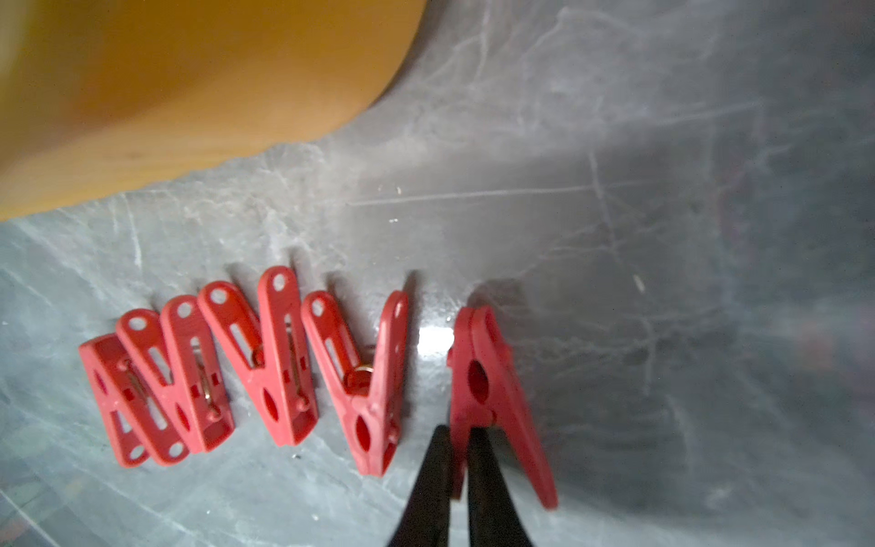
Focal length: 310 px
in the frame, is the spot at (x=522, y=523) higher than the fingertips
no
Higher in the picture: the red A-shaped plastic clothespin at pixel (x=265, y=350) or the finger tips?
the red A-shaped plastic clothespin at pixel (x=265, y=350)
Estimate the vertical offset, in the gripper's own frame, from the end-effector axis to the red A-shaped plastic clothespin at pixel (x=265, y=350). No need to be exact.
3 cm up
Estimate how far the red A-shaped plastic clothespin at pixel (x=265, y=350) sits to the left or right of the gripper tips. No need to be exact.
6 cm left
